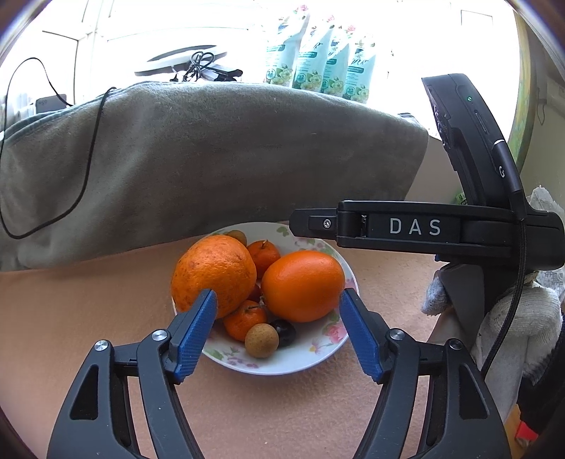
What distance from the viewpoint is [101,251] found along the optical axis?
19.2 cm

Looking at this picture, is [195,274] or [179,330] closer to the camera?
[179,330]

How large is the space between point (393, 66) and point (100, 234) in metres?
1.553

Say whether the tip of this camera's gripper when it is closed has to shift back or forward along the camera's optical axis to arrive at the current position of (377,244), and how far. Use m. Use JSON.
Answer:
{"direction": "back", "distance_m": 0.040}

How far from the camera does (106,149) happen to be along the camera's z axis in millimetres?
148

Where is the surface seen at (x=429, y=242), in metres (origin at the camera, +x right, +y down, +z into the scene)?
(0.064, 0.003, 0.076)

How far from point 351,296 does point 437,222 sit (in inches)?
2.21

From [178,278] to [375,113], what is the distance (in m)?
0.311

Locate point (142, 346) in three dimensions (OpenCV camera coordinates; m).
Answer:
(-0.050, 0.041, 0.060)

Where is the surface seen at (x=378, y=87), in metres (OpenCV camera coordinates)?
(0.620, -0.911, 1.018)

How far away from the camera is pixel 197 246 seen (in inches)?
5.80

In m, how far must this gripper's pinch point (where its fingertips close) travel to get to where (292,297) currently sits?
0.037

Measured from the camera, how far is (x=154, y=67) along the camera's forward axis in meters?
0.290

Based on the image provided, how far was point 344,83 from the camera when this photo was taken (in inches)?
14.47

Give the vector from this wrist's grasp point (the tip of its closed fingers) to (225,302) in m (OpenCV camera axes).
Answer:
(-0.036, 0.012, 0.008)

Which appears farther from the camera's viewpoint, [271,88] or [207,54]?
[207,54]

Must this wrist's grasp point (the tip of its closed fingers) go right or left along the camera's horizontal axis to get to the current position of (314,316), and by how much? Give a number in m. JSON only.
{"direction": "right", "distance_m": 0.030}

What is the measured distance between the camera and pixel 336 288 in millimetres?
170

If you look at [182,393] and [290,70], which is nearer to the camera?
[182,393]

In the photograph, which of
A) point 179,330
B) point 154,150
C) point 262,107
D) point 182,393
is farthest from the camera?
point 262,107

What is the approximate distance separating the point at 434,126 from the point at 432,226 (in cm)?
197.7

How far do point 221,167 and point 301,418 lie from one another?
24.2cm

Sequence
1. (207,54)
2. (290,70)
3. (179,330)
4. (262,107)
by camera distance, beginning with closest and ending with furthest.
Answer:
(179,330)
(262,107)
(207,54)
(290,70)

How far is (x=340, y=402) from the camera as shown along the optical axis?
136 millimetres

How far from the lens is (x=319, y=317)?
17.7 centimetres

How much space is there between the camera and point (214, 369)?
0.495 feet

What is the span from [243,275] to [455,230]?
130mm
